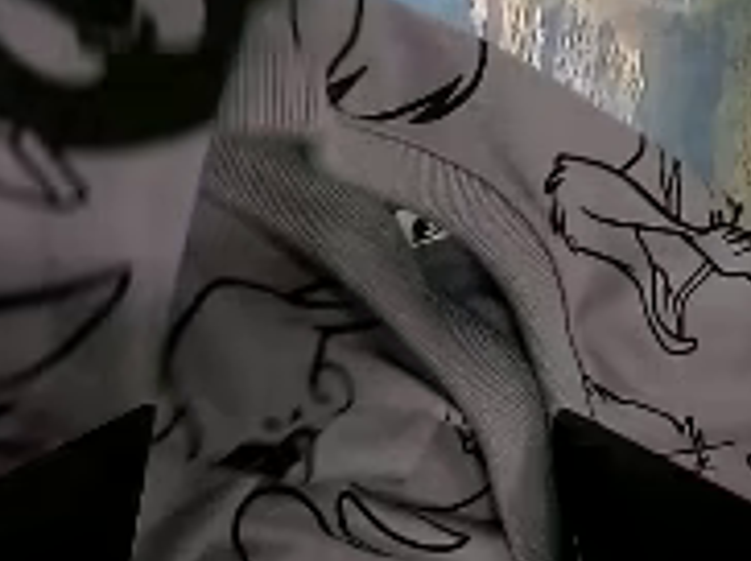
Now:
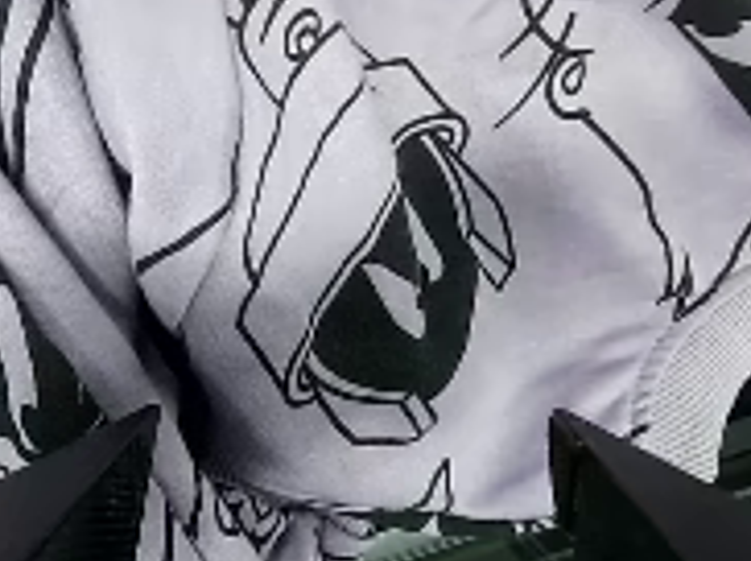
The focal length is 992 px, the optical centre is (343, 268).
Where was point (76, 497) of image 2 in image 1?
on the gripper
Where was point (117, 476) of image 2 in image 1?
on the gripper
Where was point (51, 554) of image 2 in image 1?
on the gripper
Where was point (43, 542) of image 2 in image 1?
on the gripper
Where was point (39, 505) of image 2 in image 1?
on the gripper
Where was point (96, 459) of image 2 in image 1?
on the gripper
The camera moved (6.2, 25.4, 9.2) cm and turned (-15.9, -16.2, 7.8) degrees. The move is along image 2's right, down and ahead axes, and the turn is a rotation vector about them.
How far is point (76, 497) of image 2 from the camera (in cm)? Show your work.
Match in image 1: it moves with the camera, so can't triangulate
Depth by eye ≈ 12.5 cm
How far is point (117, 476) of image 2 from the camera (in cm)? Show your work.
Match in image 1: it moves with the camera, so can't triangulate
Depth by eye ≈ 14.0 cm
